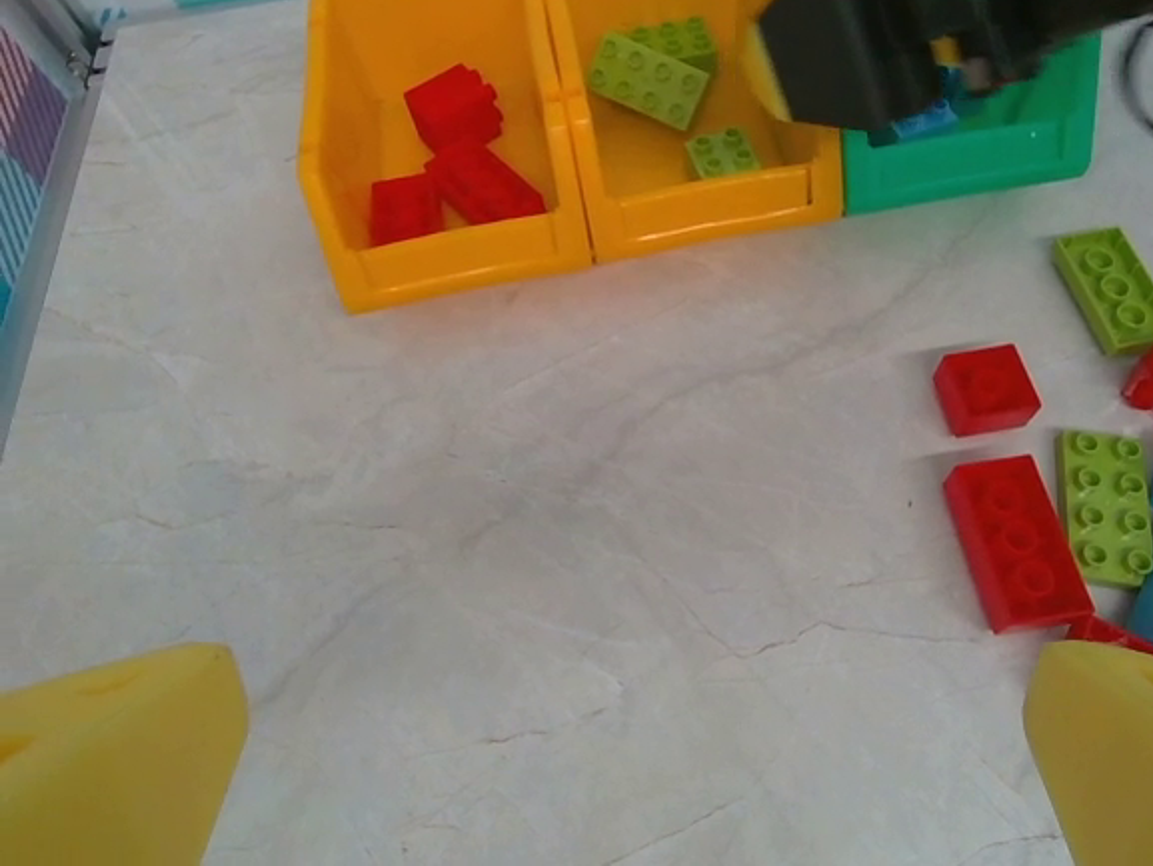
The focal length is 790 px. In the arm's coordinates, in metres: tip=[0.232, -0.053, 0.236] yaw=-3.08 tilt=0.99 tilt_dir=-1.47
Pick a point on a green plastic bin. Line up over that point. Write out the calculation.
Green plastic bin: pixel (1032, 131)
Going straight down, the gripper lands at: (672, 794)
Offset right in the picture: about 0.180 m
Offset up in the picture: about 0.270 m
Picture right, in the arm's axes = (cos(yaw), sin(yaw)) = (cos(-3.08), sin(-3.08)) = (-0.998, -0.062)
Picture up, in the arm's axes = (-sin(yaw), cos(yaw)) = (0.062, -0.998)
Move = offset right * picture right + offset up * picture up = 0.180 * (-0.998, -0.062) + 0.270 * (0.062, -0.998) = (-0.163, -0.281) m
Target = tip + move = (0.232, -0.053) + (-0.163, -0.281) = (0.069, -0.334) m
Distance to move = sqrt((-0.163)^2 + (-0.281)^2) = 0.325 m
Lined up already (within 0.02 m)? 0.325 >= 0.02, so no
